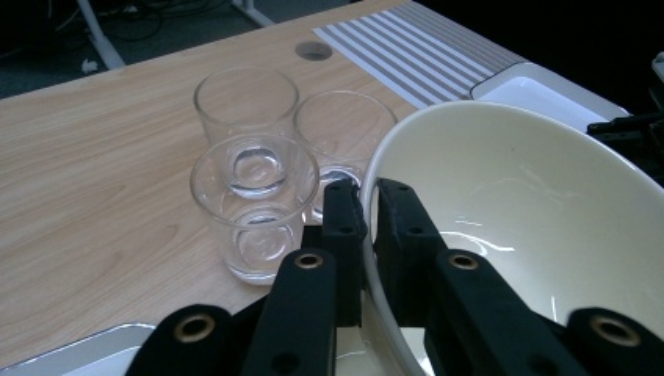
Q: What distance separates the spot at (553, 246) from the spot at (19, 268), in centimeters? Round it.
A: 32 centimeters
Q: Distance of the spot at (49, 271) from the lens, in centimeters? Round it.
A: 23 centimeters
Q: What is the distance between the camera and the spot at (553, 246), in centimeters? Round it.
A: 14 centimeters
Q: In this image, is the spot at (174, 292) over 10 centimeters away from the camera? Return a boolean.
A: True
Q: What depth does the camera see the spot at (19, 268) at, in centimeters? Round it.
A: 23 centimeters
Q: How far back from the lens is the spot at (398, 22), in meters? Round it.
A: 0.52 meters
